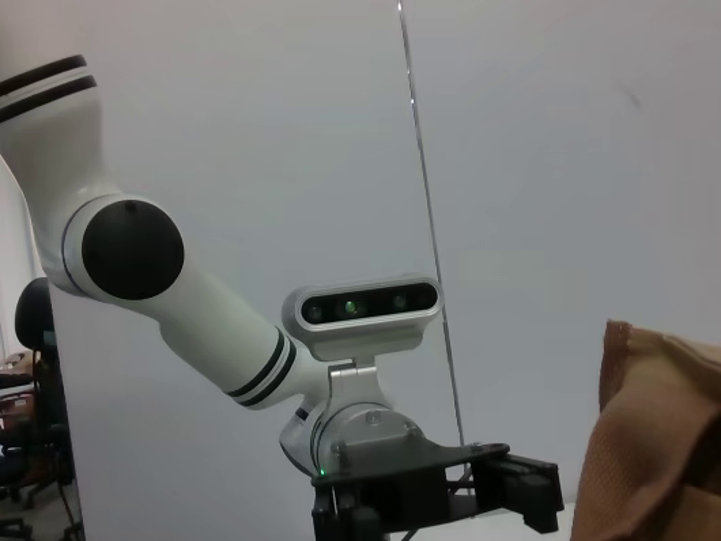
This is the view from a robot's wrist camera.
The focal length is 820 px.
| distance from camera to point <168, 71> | 0.86 meters |
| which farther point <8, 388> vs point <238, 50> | point <8, 388> |
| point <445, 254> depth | 0.88 meters |
